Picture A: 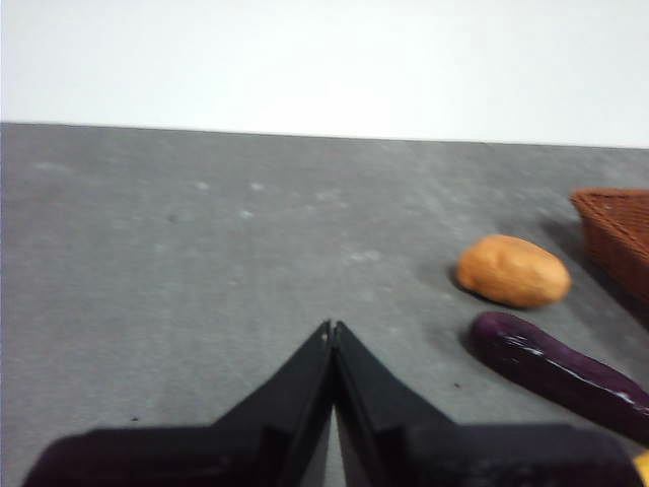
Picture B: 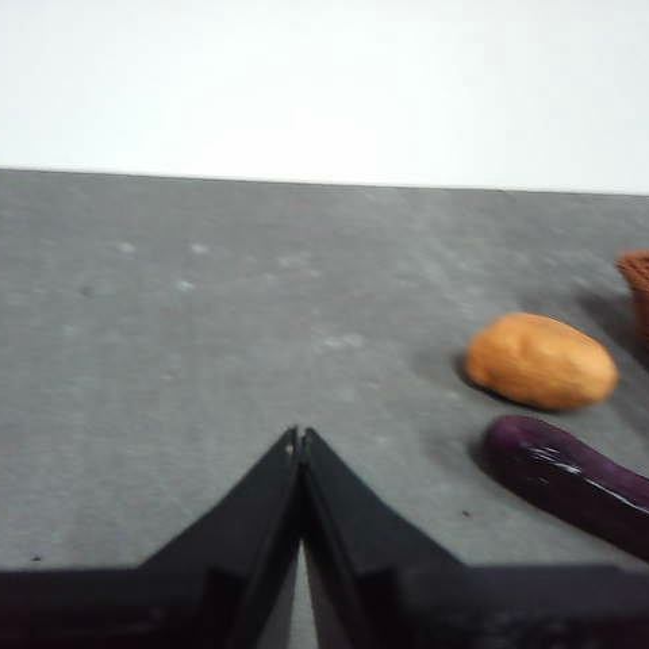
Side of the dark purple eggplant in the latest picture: right.
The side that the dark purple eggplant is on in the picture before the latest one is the right.
